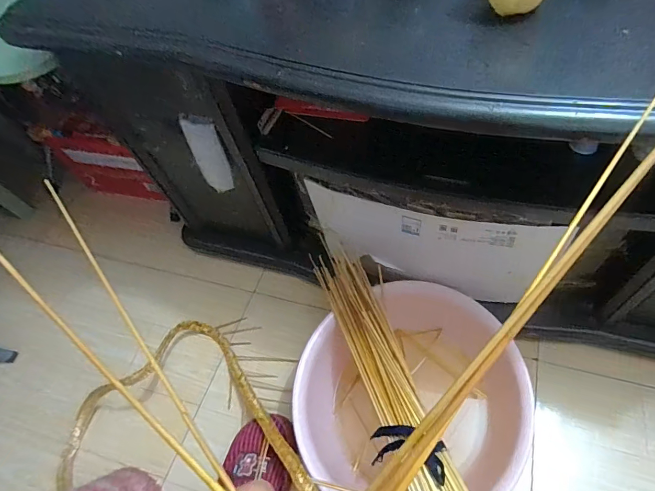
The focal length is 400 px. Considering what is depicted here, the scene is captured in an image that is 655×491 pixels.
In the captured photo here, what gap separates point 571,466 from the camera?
645 mm

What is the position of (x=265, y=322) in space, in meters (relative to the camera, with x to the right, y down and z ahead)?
(-0.124, 0.158, 0.884)

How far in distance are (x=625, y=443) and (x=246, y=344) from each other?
0.70 metres

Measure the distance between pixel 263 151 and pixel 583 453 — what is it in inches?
28.22

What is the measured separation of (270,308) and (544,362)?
55.3 cm

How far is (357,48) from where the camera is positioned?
0.81m

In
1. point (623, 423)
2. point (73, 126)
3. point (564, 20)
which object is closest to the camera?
point (564, 20)

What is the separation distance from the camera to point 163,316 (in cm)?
101.1

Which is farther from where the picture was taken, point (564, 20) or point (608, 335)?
point (608, 335)

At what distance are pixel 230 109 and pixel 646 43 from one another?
1.929 feet

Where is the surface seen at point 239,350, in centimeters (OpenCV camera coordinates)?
(-16.7, 20.3, 84.4)

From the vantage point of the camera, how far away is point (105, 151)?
105.5 cm

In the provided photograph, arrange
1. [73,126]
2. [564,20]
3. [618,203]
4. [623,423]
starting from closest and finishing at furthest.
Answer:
[618,203], [564,20], [623,423], [73,126]

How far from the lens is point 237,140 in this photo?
2.006 feet

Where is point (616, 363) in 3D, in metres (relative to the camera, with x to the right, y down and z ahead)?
(0.515, 0.210, 0.679)

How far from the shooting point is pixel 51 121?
0.92 meters

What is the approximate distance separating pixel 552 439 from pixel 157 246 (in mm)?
902

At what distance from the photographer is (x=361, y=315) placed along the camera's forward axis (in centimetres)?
64.9

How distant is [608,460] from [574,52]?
0.66 metres

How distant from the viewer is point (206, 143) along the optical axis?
0.63 m

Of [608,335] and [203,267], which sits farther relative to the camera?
[203,267]

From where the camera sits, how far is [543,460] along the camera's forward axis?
64.9cm

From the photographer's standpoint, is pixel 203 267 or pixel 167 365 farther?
pixel 203 267
